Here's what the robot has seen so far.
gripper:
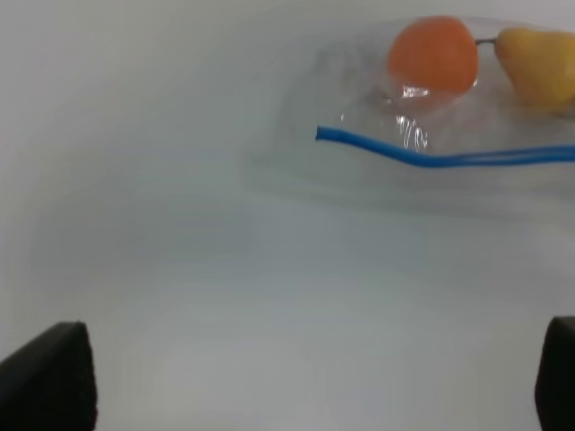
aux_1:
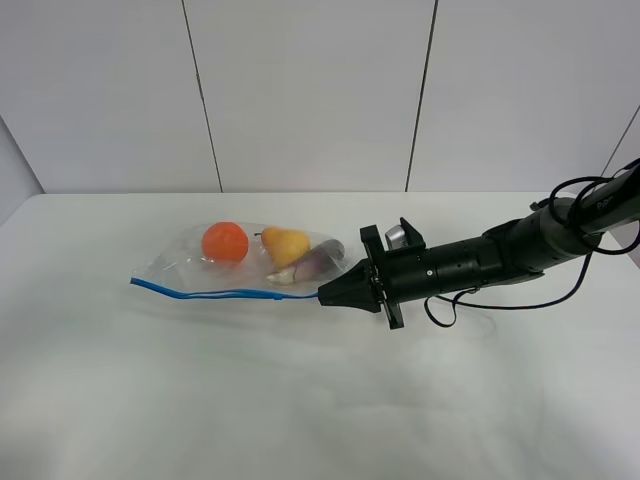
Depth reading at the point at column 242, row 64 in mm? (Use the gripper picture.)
approx. 610 mm

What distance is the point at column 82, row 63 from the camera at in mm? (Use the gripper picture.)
approx. 612 mm

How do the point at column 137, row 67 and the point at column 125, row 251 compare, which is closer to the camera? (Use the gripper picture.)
the point at column 125, row 251

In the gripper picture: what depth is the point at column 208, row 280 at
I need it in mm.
approx. 485 mm

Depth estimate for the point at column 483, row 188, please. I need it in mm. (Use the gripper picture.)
approx. 534 mm

